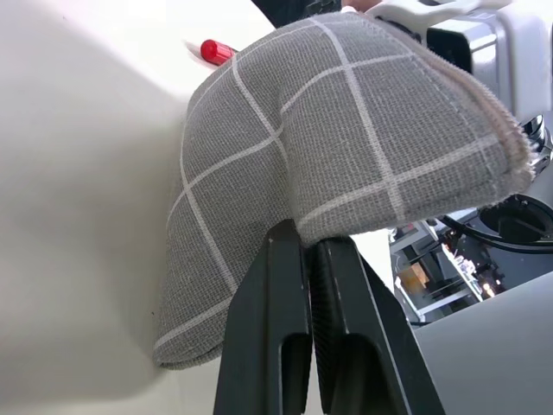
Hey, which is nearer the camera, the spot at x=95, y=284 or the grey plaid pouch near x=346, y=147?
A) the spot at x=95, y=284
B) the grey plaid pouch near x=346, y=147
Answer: B
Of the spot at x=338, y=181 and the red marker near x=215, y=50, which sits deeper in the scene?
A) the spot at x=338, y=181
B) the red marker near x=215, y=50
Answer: B
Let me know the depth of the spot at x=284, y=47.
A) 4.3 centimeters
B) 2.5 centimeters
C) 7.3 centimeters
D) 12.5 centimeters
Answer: D
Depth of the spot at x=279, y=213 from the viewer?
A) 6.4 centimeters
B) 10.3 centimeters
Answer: B
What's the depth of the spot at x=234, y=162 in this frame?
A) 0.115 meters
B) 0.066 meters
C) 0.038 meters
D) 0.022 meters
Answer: A
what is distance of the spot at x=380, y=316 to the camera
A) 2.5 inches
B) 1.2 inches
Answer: A
